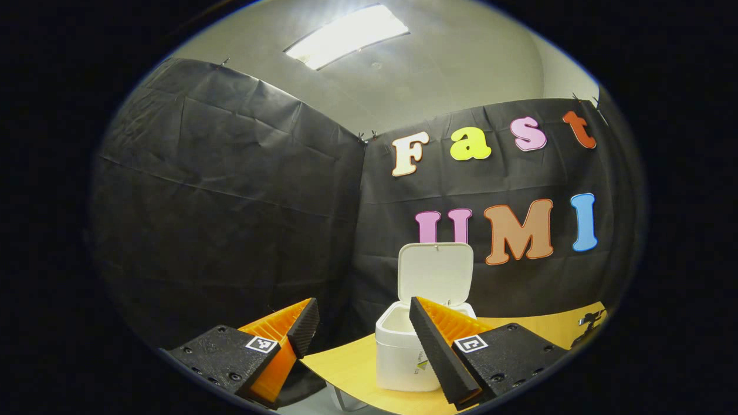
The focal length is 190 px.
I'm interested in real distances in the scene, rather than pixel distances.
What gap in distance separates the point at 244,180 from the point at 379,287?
942 millimetres

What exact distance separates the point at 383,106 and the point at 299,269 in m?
2.54

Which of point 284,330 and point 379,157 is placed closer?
point 284,330

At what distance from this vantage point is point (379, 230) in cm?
107.6

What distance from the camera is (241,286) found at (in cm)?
50.3

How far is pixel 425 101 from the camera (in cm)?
196.0

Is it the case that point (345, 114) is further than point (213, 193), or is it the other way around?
point (345, 114)

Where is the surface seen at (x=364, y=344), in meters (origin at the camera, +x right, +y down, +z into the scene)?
(-0.015, 0.536, 0.477)

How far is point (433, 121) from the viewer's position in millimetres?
1050

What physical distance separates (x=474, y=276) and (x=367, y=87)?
258.8 cm

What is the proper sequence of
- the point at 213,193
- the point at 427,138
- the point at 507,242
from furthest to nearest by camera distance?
the point at 427,138
the point at 507,242
the point at 213,193

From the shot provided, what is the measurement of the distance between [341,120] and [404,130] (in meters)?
1.60

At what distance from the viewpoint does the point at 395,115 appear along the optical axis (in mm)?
2288

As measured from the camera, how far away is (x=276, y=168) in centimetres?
70.4

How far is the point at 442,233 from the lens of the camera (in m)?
0.84

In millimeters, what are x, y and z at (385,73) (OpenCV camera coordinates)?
(209, -1913, 1753)

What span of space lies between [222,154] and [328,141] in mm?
645

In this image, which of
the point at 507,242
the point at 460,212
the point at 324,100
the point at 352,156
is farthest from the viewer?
the point at 324,100

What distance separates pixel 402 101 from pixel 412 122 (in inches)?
53.53

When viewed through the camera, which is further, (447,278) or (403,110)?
(403,110)

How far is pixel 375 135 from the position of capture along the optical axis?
1358mm

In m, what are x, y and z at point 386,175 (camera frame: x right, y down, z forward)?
(0.110, -0.233, 1.159)

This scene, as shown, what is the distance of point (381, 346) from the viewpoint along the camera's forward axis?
10.37 inches
